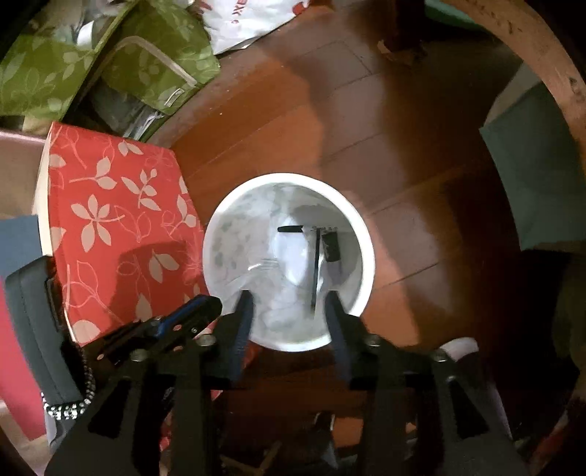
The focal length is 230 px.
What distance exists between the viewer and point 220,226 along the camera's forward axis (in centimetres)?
25.0

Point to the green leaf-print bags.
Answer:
(154, 62)

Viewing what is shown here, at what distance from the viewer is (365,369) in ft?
0.210

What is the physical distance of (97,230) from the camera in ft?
0.756

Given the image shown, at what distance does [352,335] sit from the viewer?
83 mm

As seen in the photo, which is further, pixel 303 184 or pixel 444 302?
pixel 444 302

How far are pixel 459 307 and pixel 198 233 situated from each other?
529 mm

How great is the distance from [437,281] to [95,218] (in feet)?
1.801

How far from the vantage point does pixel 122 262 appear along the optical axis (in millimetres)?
253

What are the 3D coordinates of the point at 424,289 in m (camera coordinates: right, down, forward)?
(0.239, 0.081, 0.333)

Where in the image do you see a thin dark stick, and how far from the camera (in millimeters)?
(316, 271), 376 millimeters

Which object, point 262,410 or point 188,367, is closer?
point 188,367

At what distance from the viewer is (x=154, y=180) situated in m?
0.375

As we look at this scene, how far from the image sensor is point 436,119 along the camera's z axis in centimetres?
29.6

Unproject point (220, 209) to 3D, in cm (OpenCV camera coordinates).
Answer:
(-7.2, -3.6, 23.9)

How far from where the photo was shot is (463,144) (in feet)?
0.927

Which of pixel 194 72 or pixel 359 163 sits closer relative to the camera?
pixel 359 163

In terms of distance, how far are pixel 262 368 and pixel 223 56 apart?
79.1 centimetres

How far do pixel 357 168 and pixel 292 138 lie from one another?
0.432ft

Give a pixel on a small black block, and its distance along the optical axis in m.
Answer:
[330, 246], 0.368 m
